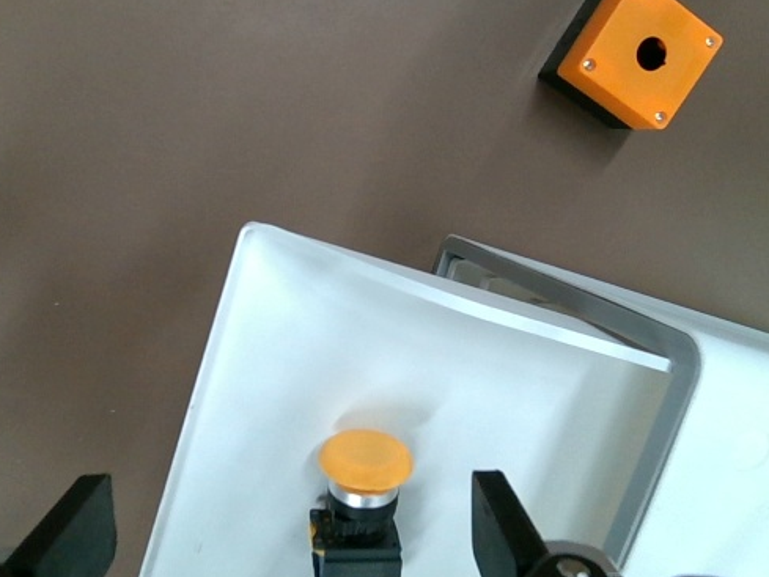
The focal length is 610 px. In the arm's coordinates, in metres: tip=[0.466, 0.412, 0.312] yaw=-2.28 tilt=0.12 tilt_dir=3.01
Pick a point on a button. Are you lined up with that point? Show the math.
Button: pixel (365, 459)
Going straight down, the gripper lands at: (289, 355)
Gap right in the picture ≈ 0.030 m
Gap up in the picture ≈ -0.041 m
Picture right, in the arm's axes = (cos(yaw), sin(yaw)) = (cos(-2.28), sin(-2.28)) = (-0.651, -0.759)
Picture up, in the arm's axes = (-sin(yaw), cos(yaw)) = (0.759, -0.651)
Move = gap right × picture right + gap up × picture up = 0.030 × (-0.651, -0.759) + (-0.041) × (0.759, -0.651) = (-0.051, 0.004) m
Target = tip + move = (0.466, 0.412) + (-0.051, 0.004) = (0.415, 0.416) m
Distance to move = √((-0.051)² + 0.004²) = 0.051 m
Lined up (within 0.02 m)? 0.051 ≥ 0.02, so no
